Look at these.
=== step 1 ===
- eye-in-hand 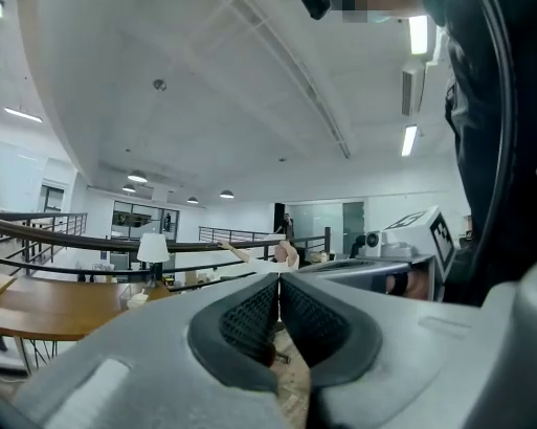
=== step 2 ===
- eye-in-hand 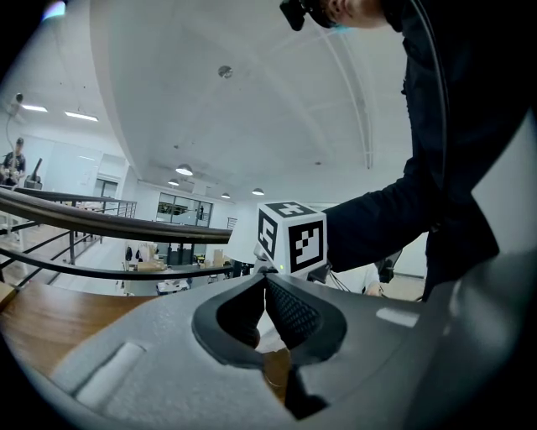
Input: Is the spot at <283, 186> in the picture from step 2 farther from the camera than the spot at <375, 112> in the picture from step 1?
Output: Yes.
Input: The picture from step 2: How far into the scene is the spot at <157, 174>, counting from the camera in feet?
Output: 16.6
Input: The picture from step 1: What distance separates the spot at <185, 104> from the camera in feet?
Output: 8.9
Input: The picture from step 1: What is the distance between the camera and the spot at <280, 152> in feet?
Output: 15.6
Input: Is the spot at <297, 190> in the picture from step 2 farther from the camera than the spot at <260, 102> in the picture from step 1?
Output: Yes.
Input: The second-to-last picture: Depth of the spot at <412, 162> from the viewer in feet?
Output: 11.1
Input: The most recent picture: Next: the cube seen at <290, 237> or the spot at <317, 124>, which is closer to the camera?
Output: cube seen at <290, 237>
